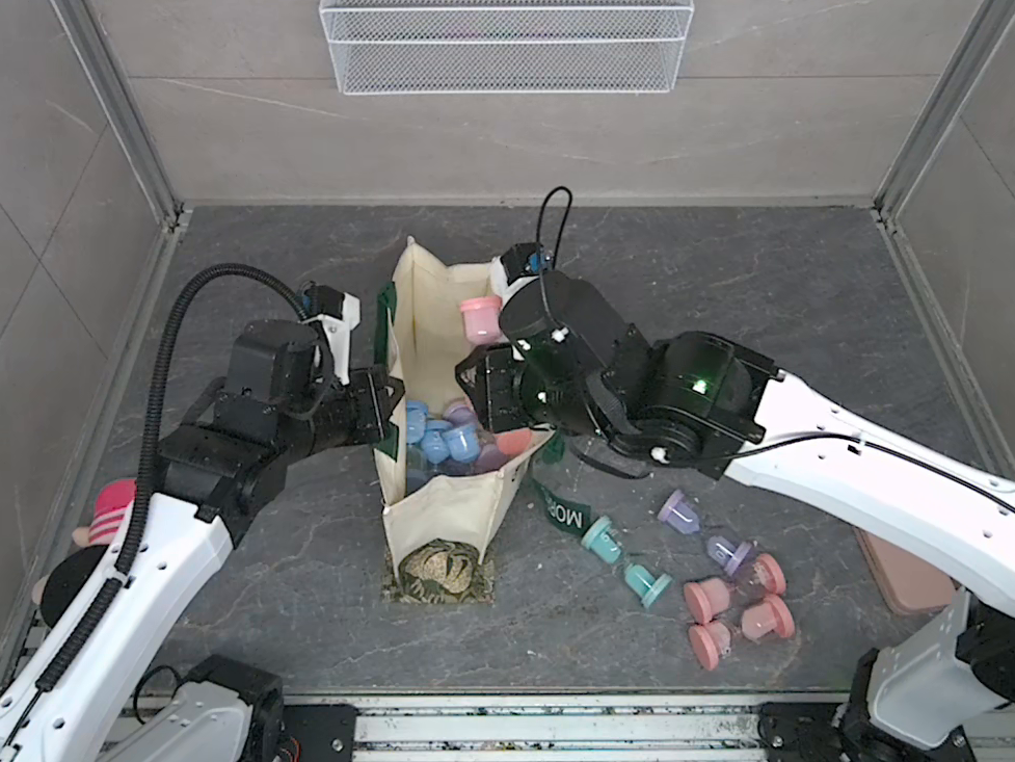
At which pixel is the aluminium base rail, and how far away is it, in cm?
(786, 757), 74.3 cm
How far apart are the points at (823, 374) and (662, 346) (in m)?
0.61
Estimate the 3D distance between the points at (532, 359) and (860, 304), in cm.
78.8
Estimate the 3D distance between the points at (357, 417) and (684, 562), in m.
0.44
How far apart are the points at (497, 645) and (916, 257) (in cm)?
91.1
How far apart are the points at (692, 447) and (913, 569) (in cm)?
56.1
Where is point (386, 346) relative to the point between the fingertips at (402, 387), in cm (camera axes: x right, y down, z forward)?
-2.3, -3.7, 4.6
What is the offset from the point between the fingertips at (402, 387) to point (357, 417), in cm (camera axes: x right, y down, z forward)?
-2.8, 1.2, -9.9
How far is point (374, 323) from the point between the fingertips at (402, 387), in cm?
10.5
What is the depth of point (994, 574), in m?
0.42
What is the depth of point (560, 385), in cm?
51.1
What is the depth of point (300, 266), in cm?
114.4
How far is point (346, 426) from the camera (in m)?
0.67
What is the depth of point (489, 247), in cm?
118.9
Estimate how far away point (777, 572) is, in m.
0.82
